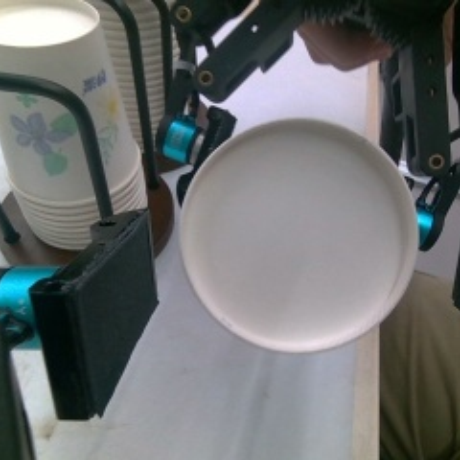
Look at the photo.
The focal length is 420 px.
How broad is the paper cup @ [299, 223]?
0.075 metres
